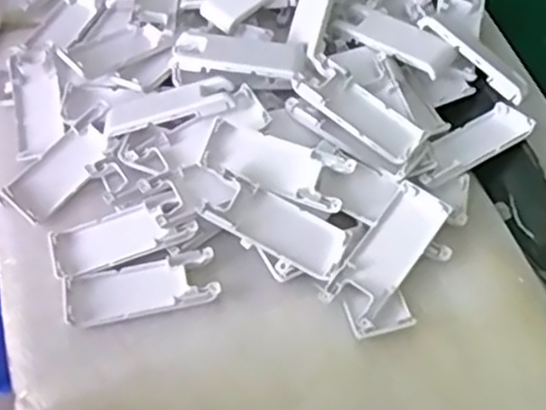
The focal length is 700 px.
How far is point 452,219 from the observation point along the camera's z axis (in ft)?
1.62

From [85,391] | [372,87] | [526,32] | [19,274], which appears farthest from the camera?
[526,32]

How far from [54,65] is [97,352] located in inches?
9.60

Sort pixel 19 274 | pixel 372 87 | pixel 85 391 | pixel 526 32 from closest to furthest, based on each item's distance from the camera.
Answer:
pixel 85 391, pixel 19 274, pixel 372 87, pixel 526 32

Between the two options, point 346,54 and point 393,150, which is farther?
point 346,54

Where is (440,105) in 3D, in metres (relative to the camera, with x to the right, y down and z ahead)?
(0.135, -0.081, 0.570)

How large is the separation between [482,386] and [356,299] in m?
0.09

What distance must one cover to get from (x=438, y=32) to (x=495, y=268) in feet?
0.67

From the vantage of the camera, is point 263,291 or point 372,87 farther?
point 372,87

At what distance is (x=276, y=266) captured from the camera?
480 millimetres

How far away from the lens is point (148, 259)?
19.15 inches

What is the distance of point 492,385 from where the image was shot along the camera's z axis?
0.45 metres

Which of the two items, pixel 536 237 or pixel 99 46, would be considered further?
pixel 99 46

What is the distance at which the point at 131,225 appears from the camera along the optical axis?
19.53 inches

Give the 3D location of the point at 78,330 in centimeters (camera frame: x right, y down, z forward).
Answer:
(-12.9, 8.4, 45.8)

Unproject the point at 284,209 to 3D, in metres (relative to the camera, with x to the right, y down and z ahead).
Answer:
(0.008, 0.003, 0.487)

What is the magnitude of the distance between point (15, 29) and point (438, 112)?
38.2 centimetres

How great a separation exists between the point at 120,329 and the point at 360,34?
311 mm

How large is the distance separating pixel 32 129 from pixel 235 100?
0.16m

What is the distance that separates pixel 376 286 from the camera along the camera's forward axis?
18.24 inches

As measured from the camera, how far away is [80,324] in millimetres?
460

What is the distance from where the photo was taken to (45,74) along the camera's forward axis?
55.9cm

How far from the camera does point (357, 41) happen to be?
587 millimetres
